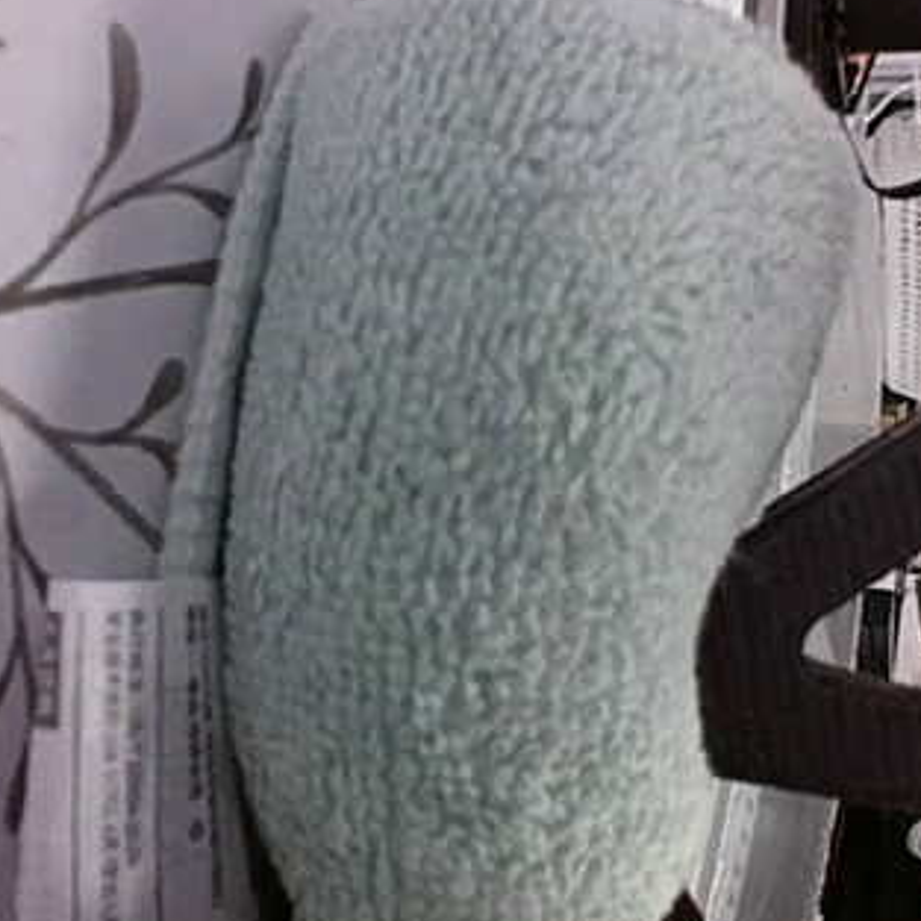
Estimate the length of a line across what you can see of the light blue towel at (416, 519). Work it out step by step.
Actual size ≈ 4.4 cm
Edge pixels: (184, 462), (704, 591)
Size in the image = √((704 - 184)² + (591 - 462)²) = 536 px
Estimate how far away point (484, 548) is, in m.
0.07
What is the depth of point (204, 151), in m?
0.09
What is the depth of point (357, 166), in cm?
7.7
